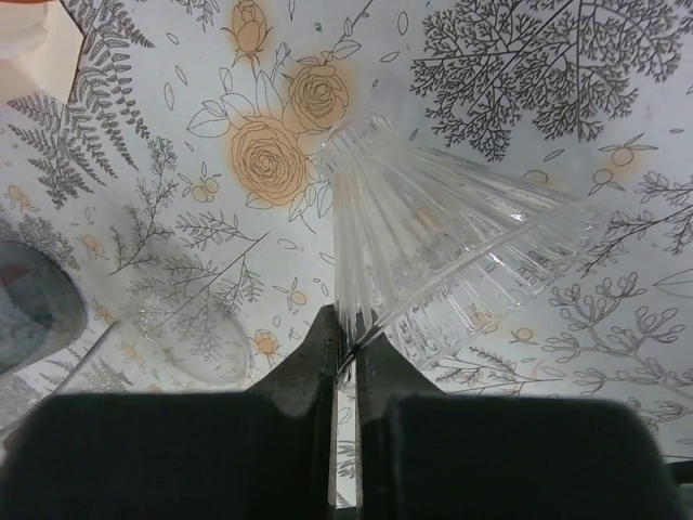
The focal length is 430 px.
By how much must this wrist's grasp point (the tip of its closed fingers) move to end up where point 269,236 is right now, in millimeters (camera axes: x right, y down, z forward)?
(-41, -34, 76)

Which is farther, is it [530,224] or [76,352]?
[76,352]

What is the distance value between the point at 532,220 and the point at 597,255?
3.0 cm

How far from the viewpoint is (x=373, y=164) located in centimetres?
18.1

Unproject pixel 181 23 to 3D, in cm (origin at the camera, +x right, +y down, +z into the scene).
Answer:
(-7.4, -10.5, 18.3)

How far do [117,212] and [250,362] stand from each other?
0.407 ft

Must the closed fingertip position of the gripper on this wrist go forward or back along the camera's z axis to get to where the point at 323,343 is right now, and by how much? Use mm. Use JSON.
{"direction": "back", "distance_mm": 42}

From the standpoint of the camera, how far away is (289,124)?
7.46 inches

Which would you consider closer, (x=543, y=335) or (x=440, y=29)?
(x=440, y=29)

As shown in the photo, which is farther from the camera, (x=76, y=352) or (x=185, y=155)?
(x=76, y=352)

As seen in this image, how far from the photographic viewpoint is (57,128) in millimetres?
237

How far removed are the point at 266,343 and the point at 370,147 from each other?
145mm

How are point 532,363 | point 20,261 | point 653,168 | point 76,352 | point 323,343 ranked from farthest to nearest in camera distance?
point 76,352, point 20,261, point 532,363, point 653,168, point 323,343

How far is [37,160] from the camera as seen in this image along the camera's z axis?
0.839 feet

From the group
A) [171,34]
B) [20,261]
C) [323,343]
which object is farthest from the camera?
[20,261]

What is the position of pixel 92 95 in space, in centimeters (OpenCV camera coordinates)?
(-13.4, -8.8, 21.8)

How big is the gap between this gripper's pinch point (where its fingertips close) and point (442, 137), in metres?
0.083

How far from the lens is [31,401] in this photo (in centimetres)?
43.1

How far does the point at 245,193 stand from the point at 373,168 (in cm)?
7.3

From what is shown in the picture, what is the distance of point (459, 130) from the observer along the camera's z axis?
167mm

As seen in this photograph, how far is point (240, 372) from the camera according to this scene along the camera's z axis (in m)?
0.289

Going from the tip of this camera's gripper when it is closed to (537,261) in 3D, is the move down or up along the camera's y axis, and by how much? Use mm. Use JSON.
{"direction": "up", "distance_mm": 21}

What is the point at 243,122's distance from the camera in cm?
19.7

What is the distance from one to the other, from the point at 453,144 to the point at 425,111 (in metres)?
0.017

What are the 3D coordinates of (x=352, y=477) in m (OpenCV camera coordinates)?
(0.001, 0.153, 0.303)

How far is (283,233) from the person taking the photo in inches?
8.68
